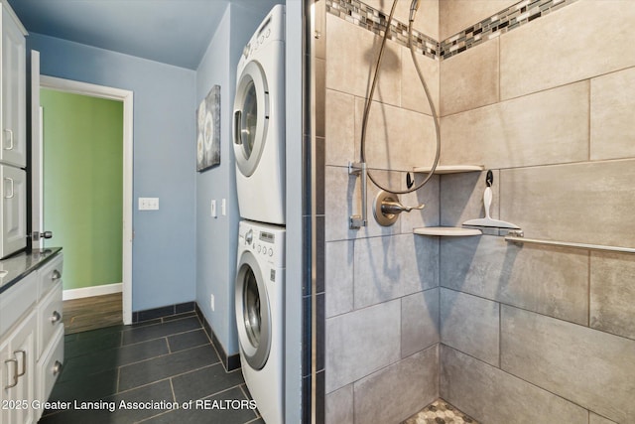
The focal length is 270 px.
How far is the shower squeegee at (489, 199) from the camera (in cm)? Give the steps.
Edges: (491, 169), (491, 228)
Real size ≈ 27.2 cm
Size in the image = 228 − 169 = 59 px
Distance from the camera = focal length × real size ÷ size in the image = 270 × 27.2 ÷ 59 = 124.5 cm
